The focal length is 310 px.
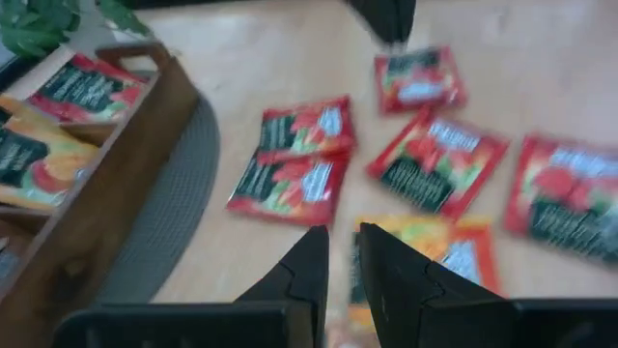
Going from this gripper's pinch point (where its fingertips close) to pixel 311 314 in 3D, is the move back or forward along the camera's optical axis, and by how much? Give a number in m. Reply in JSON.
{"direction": "back", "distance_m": 0.053}

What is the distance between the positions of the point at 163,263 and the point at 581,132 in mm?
285

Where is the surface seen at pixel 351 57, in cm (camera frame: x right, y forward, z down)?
(3.9, 30.0, -11.5)

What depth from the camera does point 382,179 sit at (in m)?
0.205

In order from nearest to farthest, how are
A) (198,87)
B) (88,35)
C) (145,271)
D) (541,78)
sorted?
(145,271), (541,78), (198,87), (88,35)

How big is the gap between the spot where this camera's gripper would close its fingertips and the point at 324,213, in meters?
0.089

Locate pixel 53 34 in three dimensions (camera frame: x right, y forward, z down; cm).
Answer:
(-27.9, 33.5, -15.4)

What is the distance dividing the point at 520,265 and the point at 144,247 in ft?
0.762

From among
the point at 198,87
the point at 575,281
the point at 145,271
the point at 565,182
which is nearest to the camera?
the point at 575,281

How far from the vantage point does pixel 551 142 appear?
7.62 inches

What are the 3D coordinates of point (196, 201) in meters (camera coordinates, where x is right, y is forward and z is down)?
(-0.086, 0.232, 0.018)

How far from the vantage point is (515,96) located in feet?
0.749

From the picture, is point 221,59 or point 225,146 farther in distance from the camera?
point 221,59

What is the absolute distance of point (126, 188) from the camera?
0.225m

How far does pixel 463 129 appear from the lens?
21.4 centimetres

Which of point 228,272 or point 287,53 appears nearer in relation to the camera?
point 228,272

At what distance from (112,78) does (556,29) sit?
1.259 ft

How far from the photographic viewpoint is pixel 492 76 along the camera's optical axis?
245mm

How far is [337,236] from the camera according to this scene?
19.3 cm

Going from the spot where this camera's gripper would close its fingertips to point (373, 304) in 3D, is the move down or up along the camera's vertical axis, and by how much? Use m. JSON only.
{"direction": "down", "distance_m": 0.018}

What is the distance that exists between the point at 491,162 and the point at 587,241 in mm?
63

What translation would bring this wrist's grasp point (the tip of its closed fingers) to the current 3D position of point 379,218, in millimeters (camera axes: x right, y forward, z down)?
(31, 83, 7)

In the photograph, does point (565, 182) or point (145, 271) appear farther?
point (145, 271)

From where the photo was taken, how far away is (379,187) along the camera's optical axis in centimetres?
20.8

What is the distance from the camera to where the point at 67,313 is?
0.609 feet

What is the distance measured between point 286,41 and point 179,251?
0.817 feet
